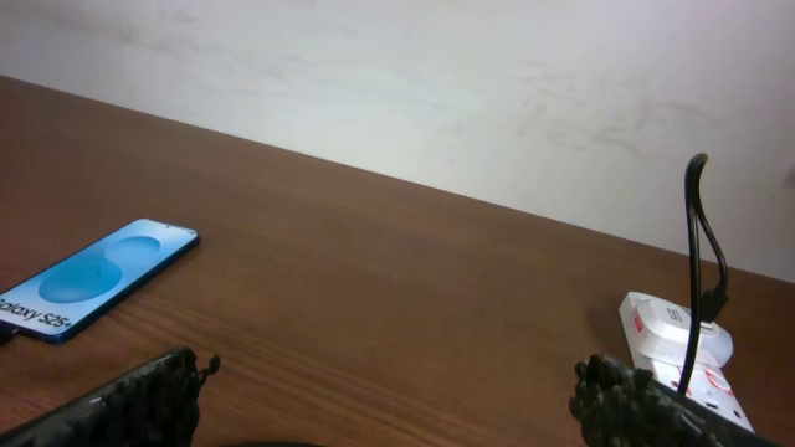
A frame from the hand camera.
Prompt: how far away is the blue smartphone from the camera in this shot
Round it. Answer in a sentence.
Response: In this image, the depth of the blue smartphone is roughly 31 cm.

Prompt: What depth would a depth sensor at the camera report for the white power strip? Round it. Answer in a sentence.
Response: Seen from the camera, the white power strip lies at a depth of 32 cm.

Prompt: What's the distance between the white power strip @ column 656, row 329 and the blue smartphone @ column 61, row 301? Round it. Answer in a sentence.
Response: The Euclidean distance from the white power strip @ column 656, row 329 to the blue smartphone @ column 61, row 301 measures 47 cm.

